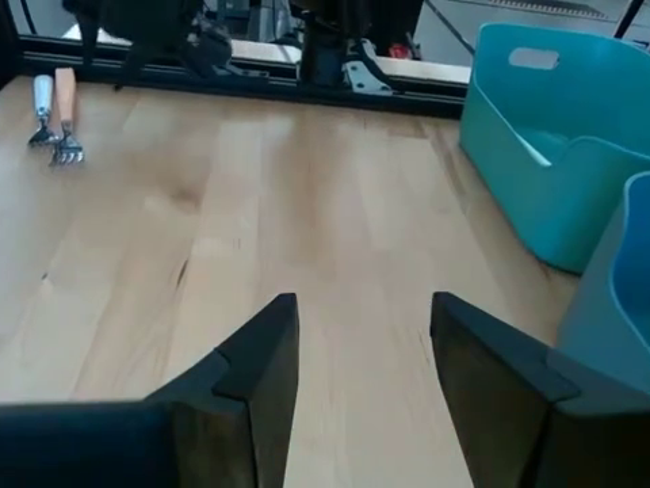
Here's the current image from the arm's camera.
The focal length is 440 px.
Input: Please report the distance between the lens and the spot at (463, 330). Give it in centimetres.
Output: About 8.6 centimetres.
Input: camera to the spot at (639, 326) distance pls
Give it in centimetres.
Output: 32.5 centimetres, roughly.
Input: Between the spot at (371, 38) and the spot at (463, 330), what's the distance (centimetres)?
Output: Estimated: 50.1 centimetres.
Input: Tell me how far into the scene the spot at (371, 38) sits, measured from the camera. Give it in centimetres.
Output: The camera is 51.5 centimetres from the spot at (371, 38).
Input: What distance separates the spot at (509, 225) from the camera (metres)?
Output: I'd say 0.402 metres.
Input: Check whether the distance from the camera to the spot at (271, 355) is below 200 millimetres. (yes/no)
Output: yes
